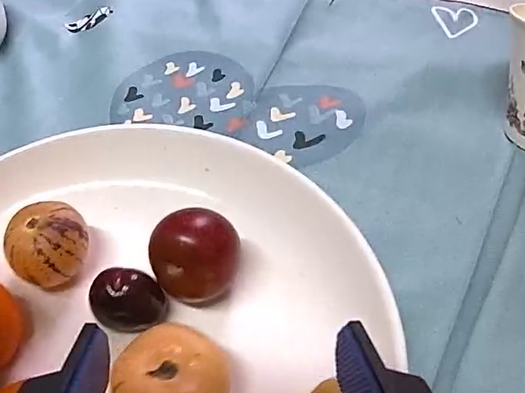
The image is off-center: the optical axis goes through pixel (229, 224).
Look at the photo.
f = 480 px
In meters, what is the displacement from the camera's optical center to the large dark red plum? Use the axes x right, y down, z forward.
(-0.012, 0.018, 0.191)
